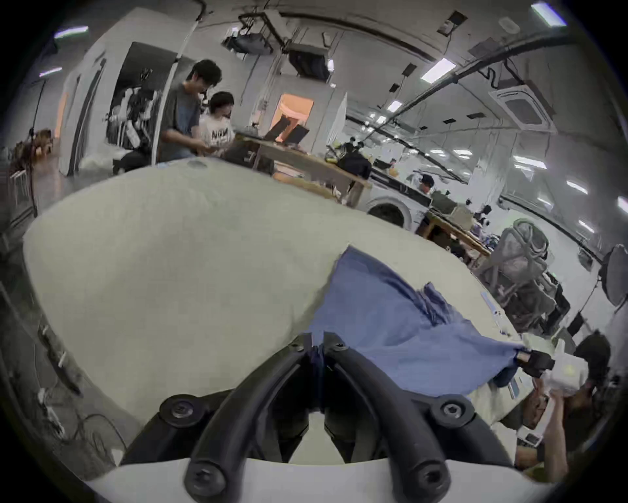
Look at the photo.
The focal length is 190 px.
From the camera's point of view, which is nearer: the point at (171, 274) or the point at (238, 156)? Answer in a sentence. Of the point at (171, 274) and the point at (238, 156), the camera is closer to the point at (171, 274).
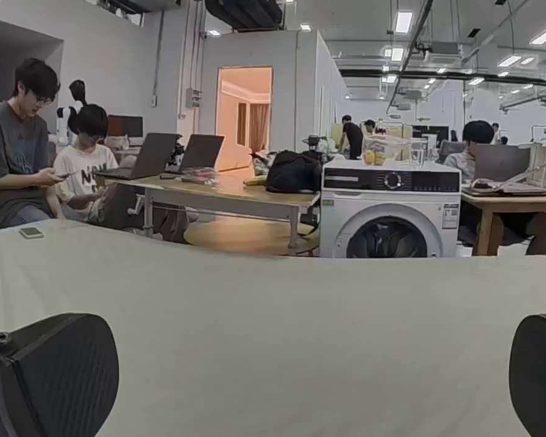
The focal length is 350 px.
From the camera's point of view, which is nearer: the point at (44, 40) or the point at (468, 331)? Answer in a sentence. Of the point at (44, 40) and the point at (468, 331), the camera is closer to the point at (468, 331).
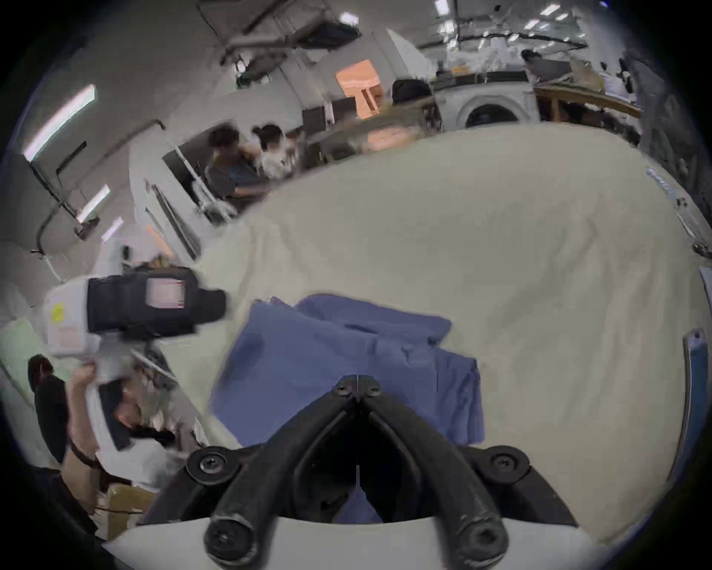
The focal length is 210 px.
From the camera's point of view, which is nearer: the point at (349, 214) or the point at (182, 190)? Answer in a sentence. Of the point at (349, 214) and the point at (182, 190), the camera is closer to the point at (349, 214).
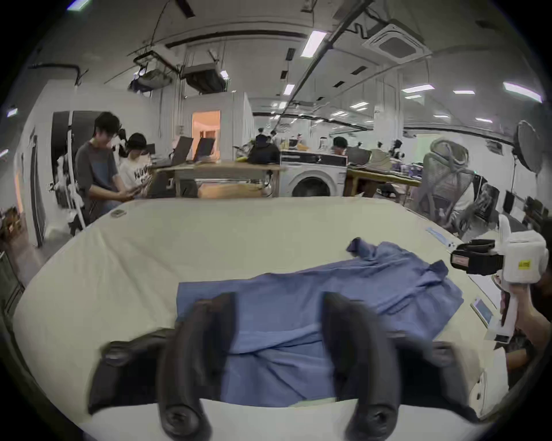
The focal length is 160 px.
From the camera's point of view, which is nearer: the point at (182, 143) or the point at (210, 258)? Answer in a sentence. Of the point at (182, 143) and the point at (210, 258), the camera is closer to the point at (210, 258).
